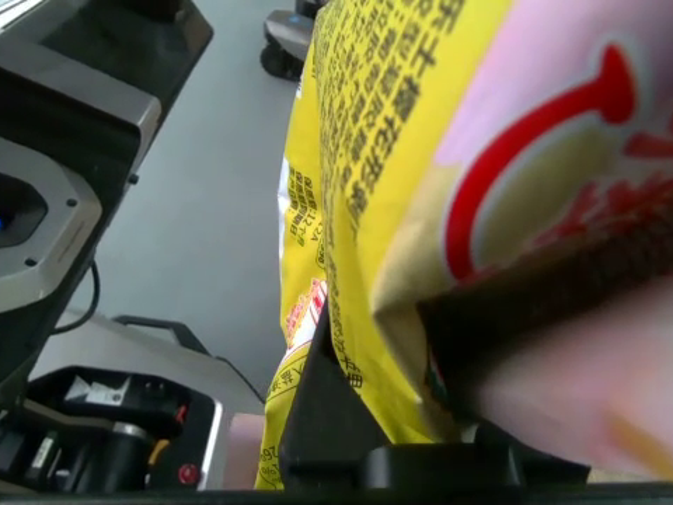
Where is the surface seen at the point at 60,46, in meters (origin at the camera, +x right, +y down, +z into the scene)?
(-0.254, -0.191, 0.438)

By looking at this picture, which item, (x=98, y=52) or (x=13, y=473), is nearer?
(x=98, y=52)

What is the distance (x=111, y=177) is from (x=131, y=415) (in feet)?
1.803

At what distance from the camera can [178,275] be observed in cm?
124.2

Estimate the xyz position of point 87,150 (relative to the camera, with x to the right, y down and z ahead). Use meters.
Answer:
(-0.211, -0.087, 0.402)

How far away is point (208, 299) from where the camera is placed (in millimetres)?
1220

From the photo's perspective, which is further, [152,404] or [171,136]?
[171,136]

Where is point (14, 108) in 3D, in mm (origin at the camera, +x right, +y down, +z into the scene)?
(-266, -119, 395)

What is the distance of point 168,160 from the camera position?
1.522m

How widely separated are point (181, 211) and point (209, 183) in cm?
16.2

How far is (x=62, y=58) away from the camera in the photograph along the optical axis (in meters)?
0.431

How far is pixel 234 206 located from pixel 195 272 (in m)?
0.291

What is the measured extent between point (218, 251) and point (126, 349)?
19.89 inches

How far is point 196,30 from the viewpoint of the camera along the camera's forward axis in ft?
1.757

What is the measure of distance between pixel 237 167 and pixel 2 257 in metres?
1.318

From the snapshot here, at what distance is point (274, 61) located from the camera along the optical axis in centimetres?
203.7

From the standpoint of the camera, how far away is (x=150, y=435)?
2.662ft

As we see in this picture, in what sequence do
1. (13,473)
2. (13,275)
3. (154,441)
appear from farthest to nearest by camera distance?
1. (154,441)
2. (13,473)
3. (13,275)

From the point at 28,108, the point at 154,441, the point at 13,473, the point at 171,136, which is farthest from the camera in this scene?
the point at 171,136

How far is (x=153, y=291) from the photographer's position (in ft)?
3.905

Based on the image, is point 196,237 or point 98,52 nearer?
point 98,52

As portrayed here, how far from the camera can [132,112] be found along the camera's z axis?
42.5 cm

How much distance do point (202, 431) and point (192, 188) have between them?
2.846 ft
